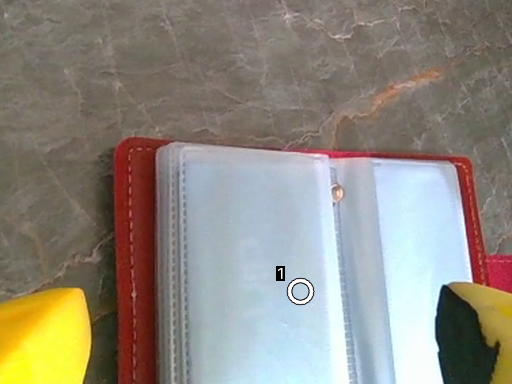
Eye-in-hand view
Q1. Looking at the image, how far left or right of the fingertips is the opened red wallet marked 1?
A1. 1.2 cm to the right.

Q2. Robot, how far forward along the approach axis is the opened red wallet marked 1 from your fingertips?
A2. About 5.0 cm.

